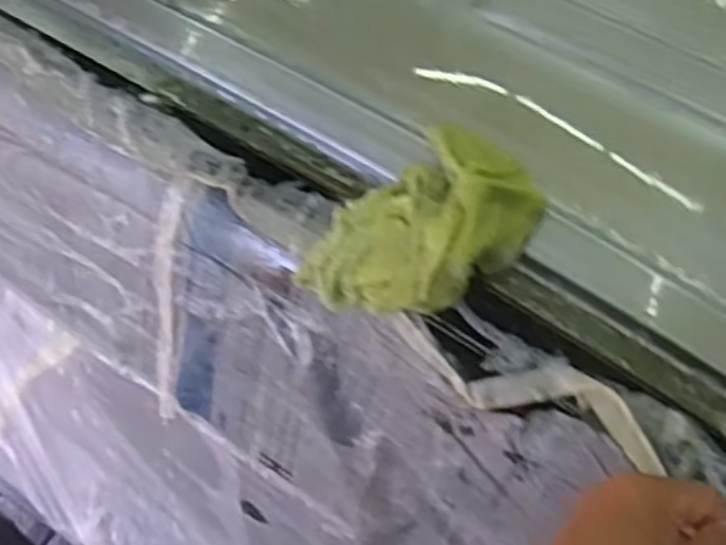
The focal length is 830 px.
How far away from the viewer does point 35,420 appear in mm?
984

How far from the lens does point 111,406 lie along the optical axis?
2.834ft

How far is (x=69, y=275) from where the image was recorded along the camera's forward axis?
0.77 metres

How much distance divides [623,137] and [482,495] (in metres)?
0.28

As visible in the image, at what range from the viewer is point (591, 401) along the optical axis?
51.8cm

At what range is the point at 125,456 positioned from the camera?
2.986 feet

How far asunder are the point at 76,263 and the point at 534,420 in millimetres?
436

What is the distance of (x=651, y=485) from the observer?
388 millimetres

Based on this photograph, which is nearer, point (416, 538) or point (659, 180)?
point (659, 180)

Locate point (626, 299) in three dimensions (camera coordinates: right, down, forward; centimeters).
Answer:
(18.3, 1.9, 56.1)

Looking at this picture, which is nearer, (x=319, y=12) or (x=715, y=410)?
(x=715, y=410)

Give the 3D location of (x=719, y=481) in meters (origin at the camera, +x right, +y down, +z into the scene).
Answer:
(0.219, 0.127, 0.499)

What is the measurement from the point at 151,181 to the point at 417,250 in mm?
232

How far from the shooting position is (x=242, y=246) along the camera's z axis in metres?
0.62

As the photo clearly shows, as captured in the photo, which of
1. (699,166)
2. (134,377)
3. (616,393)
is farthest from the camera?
(134,377)

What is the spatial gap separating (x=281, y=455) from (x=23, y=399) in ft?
1.35

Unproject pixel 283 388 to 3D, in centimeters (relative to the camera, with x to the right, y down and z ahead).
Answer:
(-5.9, 8.9, 65.2)

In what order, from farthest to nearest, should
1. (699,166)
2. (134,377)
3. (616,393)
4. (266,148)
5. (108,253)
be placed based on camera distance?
(134,377)
(108,253)
(266,148)
(699,166)
(616,393)

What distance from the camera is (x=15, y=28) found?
0.71 metres

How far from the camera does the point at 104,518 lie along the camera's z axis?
1021 millimetres

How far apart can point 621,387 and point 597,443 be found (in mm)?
39

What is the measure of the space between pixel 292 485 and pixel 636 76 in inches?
17.15

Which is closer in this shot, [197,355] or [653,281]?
[653,281]
